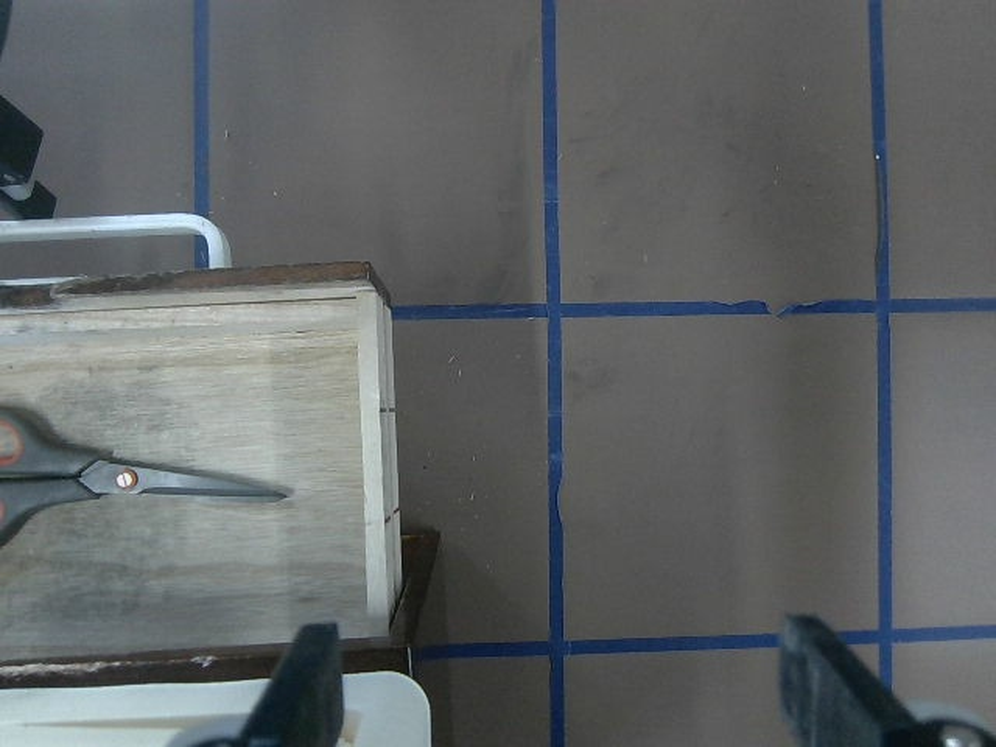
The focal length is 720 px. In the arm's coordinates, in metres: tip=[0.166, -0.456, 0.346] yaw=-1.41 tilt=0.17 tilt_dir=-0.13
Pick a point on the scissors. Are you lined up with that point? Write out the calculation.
Scissors: at (47, 473)
Spot straight below the gripper: (500, 489)
Gap right in the picture ≈ -0.236 m
Gap up in the picture ≈ 0.026 m
Picture right, in the arm's axes = (cos(yaw), sin(yaw)) = (cos(-1.41), sin(-1.41)) = (0.160, -0.987)
Picture up, in the arm's axes = (-sin(yaw), cos(yaw)) = (0.987, 0.160)
Move = gap right · picture right + gap up · picture up = -0.236 · (0.160, -0.987) + 0.026 · (0.987, 0.160) = (-0.012, 0.237) m
New position = tip + move = (0.166, -0.456) + (-0.012, 0.237) = (0.154, -0.219) m
Distance to move = √((-0.012)² + 0.237²) = 0.237 m
Lined up (within 0.02 m)? 0.237 ≥ 0.02, so no
